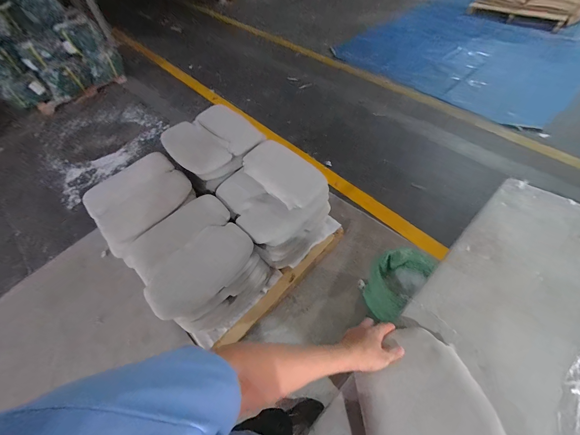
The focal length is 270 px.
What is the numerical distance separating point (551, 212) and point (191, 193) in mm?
1380

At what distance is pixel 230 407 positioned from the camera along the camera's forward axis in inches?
11.92

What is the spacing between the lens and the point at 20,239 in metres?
1.83

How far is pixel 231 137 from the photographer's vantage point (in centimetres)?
140.0

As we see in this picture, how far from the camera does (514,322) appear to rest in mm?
631

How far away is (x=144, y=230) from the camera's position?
3.991 feet

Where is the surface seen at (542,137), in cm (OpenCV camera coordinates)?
(198.4, -63.2, 210.5)

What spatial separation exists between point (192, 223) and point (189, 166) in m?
0.32

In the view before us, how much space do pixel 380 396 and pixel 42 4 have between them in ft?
9.36

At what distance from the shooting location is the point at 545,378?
56.1 cm

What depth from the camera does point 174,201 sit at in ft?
4.26

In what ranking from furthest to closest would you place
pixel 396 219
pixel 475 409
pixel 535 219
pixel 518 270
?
pixel 396 219, pixel 535 219, pixel 518 270, pixel 475 409

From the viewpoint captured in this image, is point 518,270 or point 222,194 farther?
point 222,194

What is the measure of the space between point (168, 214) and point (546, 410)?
1.37m

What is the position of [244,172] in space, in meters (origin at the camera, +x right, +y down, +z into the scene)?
(-0.234, -0.230, 1.382)

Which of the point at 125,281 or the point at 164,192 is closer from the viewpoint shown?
the point at 164,192

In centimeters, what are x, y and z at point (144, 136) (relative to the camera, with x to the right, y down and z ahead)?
(-133.7, -74.6, 245.7)

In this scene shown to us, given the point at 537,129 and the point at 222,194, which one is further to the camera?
the point at 537,129

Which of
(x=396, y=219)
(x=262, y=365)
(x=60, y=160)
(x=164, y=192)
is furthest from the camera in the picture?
(x=60, y=160)

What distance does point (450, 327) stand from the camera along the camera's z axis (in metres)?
0.64

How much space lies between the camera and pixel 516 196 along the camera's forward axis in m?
0.82

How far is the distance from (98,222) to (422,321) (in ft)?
4.89

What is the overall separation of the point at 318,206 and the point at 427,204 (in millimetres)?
1200
